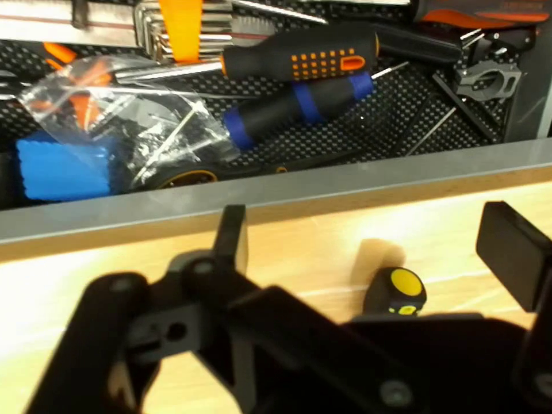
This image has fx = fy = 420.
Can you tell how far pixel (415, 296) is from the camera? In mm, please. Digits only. 267
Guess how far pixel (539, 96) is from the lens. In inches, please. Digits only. 13.1
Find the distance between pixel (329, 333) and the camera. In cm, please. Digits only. 8.1
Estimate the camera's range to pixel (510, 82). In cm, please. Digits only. 34.1
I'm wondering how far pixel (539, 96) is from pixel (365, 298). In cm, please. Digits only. 22.0
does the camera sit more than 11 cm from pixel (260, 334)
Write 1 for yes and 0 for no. 0
